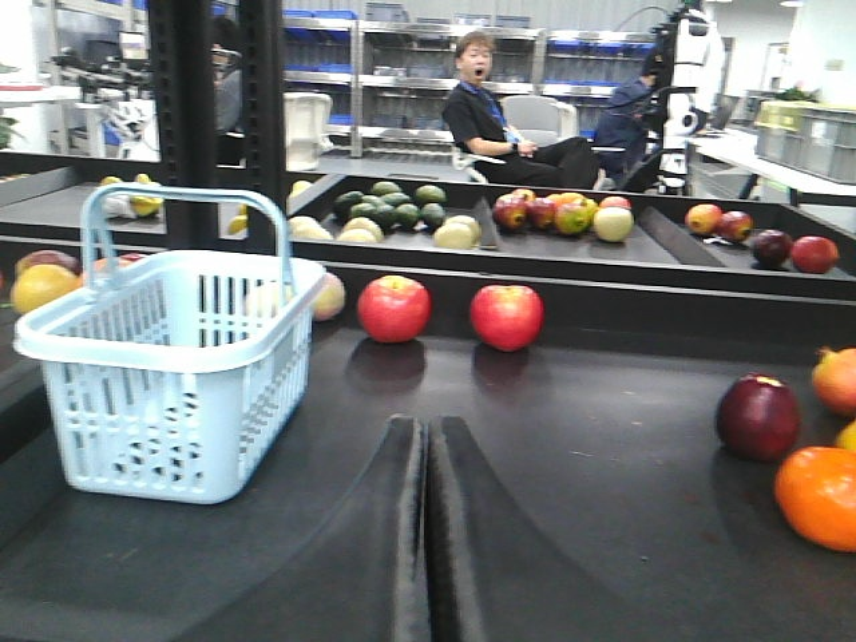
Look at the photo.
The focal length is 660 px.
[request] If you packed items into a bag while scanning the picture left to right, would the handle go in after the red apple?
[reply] No.
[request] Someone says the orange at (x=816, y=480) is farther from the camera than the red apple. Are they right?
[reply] No.
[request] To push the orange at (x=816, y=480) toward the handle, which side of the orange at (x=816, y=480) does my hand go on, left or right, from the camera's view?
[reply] Right.
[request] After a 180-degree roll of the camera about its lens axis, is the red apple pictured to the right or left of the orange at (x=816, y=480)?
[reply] Right.
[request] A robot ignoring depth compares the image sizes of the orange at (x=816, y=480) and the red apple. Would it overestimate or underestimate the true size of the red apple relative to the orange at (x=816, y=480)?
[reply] Underestimate.
